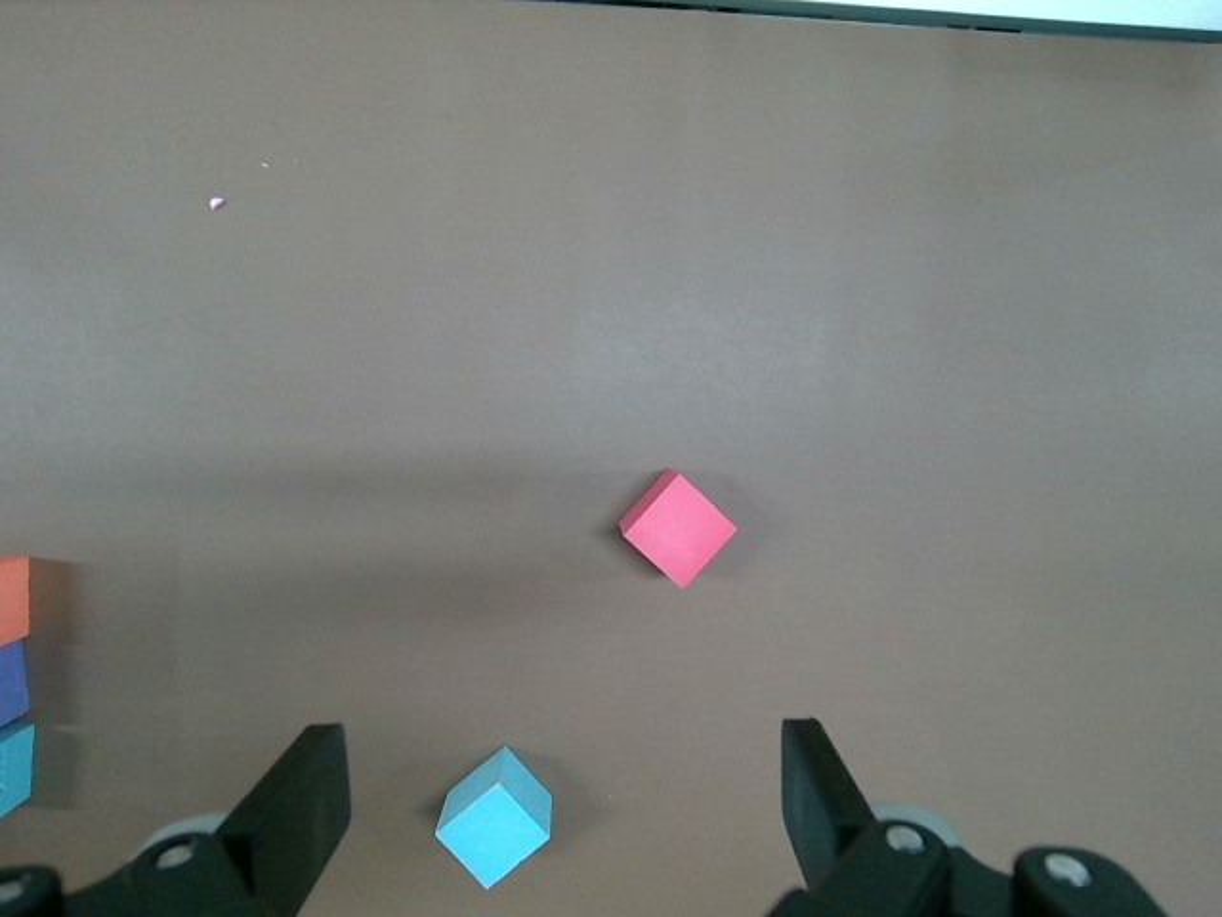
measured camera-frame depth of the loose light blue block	53.7 cm
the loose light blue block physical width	7.8 cm
